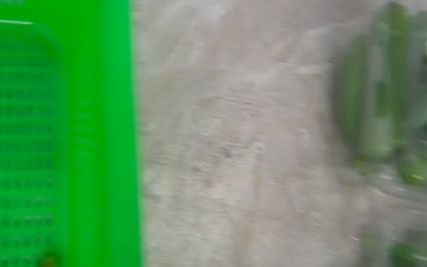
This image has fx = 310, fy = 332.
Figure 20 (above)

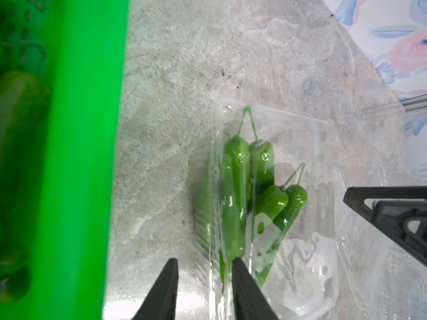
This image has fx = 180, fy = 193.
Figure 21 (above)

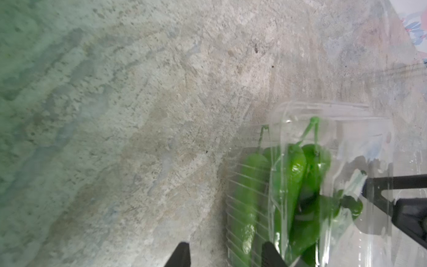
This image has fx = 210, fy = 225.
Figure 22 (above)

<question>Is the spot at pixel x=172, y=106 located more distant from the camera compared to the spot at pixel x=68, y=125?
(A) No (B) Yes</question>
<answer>B</answer>
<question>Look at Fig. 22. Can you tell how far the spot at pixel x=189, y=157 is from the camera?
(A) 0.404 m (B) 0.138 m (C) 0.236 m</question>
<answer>B</answer>
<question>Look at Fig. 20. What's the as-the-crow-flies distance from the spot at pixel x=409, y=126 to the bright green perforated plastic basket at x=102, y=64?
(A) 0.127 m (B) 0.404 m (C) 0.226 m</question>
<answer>C</answer>
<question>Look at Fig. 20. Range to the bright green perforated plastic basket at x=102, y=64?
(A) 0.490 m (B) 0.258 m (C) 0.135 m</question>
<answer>C</answer>
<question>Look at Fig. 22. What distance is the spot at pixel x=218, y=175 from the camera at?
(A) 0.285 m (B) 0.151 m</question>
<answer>B</answer>
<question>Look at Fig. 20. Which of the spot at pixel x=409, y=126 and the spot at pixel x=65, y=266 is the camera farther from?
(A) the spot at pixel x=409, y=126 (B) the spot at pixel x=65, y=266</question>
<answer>A</answer>
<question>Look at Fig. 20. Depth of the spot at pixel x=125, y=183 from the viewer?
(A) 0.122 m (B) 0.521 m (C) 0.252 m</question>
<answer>A</answer>
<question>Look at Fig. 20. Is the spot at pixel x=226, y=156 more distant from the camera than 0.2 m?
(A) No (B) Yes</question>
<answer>B</answer>
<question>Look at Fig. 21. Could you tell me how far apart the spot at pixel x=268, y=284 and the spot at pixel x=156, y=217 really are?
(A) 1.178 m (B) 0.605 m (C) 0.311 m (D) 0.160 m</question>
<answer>D</answer>
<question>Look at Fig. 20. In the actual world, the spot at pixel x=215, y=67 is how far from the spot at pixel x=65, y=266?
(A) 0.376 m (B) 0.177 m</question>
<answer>B</answer>
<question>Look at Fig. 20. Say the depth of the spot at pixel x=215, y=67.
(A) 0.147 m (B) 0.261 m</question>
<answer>B</answer>
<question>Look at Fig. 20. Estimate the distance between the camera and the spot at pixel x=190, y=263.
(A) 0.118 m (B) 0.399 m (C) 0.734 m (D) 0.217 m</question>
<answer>D</answer>
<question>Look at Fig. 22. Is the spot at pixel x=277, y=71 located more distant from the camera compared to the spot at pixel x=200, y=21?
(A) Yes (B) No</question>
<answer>A</answer>
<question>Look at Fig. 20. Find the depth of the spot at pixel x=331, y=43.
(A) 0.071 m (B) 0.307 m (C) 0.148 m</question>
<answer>B</answer>
